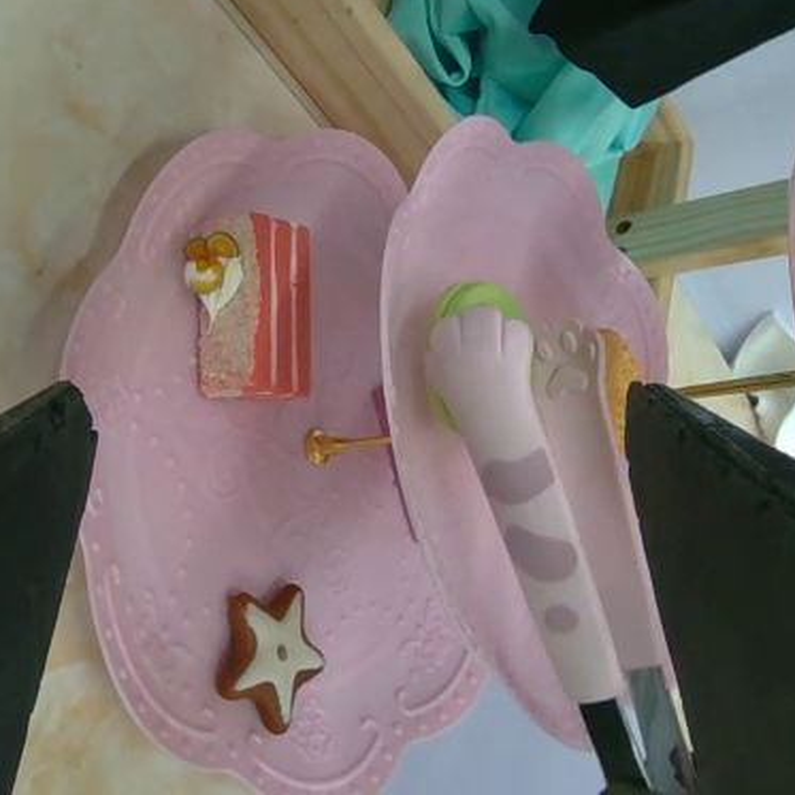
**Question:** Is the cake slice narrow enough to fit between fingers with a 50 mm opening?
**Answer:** yes

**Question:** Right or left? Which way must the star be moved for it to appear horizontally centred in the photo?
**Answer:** right

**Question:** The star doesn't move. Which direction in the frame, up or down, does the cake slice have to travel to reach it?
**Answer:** down

